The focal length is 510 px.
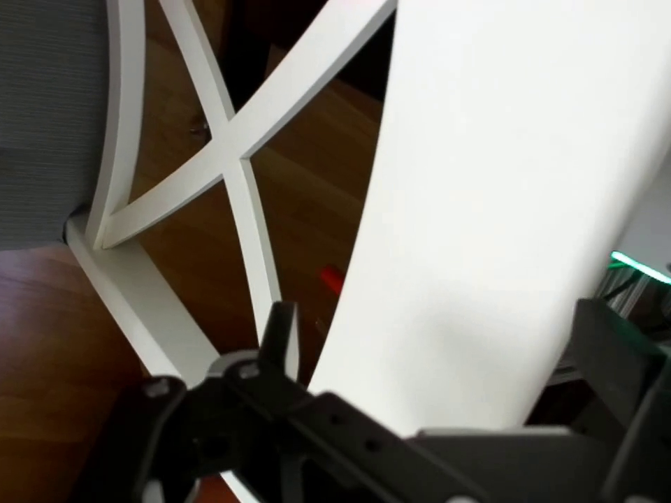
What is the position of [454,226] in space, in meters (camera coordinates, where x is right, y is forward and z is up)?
(0.044, 0.189, 0.009)

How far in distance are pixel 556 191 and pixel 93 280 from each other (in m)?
0.42

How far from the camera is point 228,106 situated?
0.33 metres

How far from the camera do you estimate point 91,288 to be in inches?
43.14

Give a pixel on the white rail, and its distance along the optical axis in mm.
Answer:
[485, 209], 177 mm

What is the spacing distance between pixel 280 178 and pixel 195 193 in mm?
810

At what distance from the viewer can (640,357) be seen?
125 millimetres

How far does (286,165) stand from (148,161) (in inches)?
11.71

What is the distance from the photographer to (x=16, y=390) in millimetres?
1136

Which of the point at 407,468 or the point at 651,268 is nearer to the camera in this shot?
the point at 407,468

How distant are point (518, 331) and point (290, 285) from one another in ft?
3.84

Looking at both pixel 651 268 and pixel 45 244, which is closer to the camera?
pixel 651 268

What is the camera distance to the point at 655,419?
3.50 inches

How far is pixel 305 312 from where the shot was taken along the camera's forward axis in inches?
55.17

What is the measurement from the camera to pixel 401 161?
20.3cm

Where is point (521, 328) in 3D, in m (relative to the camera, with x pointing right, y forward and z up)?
(0.065, 0.178, -0.027)

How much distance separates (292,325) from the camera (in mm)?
140

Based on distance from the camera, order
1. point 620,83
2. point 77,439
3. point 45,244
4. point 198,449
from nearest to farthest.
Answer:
point 198,449
point 620,83
point 45,244
point 77,439
